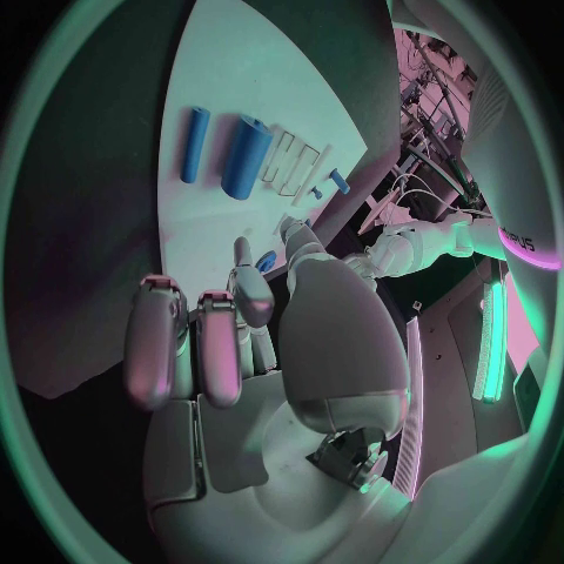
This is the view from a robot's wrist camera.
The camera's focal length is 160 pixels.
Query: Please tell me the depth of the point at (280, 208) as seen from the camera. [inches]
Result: 10.4 inches.
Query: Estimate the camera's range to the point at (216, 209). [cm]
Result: 17.5 centimetres.
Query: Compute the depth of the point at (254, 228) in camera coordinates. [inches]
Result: 10.2 inches.
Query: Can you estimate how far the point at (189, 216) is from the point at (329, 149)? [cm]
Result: 22.1 centimetres.
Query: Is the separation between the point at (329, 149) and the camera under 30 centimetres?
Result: Yes.
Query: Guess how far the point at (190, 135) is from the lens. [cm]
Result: 8.5 centimetres.
